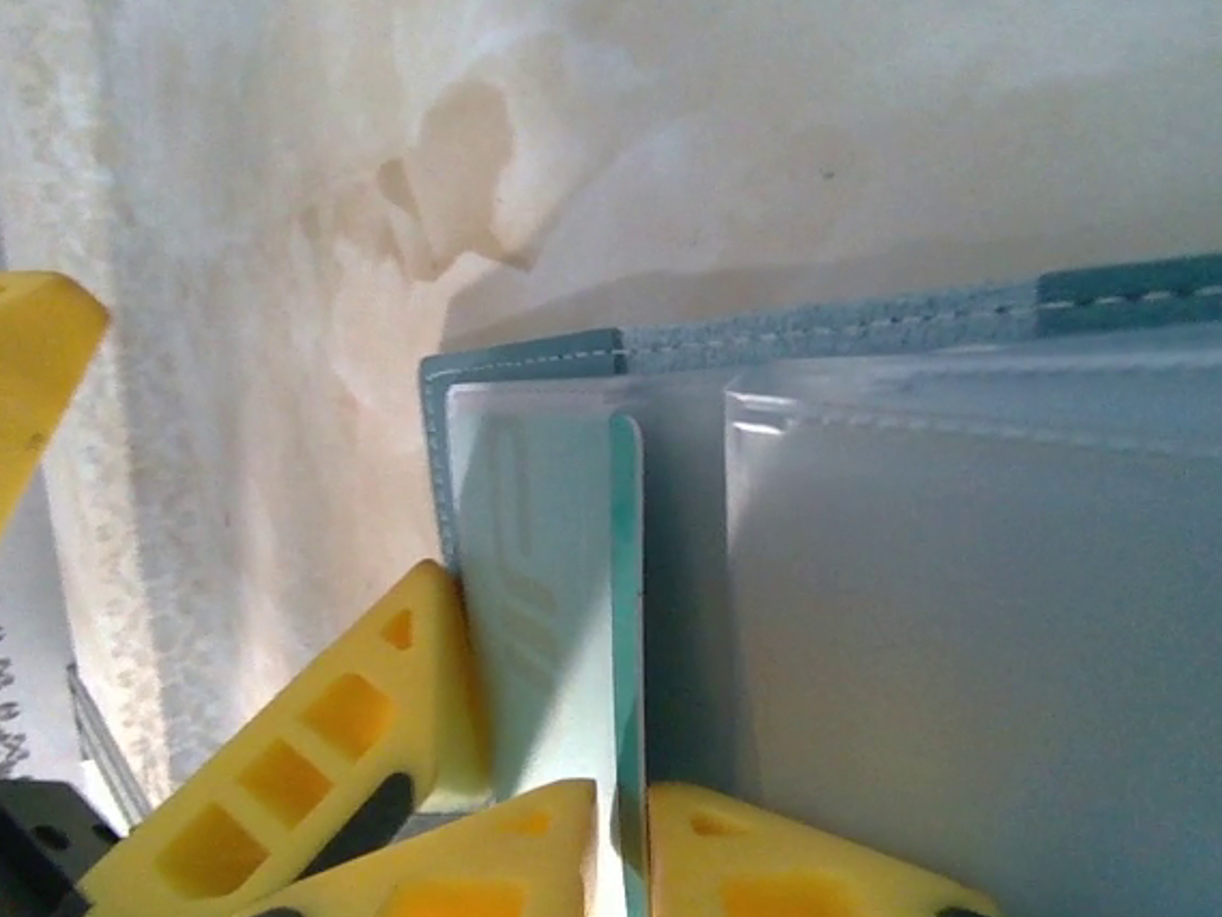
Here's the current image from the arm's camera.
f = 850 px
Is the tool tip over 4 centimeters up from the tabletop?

Nope

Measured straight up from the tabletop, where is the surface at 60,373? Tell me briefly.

It's 4 centimeters up.

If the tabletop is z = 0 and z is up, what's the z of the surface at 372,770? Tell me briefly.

Its height is 3 centimeters.

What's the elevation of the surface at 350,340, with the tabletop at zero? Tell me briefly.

Its height is 0 centimeters.

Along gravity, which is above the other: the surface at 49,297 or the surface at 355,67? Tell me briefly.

It's the surface at 49,297.

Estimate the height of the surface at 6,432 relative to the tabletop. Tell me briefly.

It's 5 centimeters up.

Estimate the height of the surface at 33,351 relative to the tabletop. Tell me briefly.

It's 5 centimeters up.

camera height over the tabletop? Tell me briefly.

The camera is at 7 centimeters.

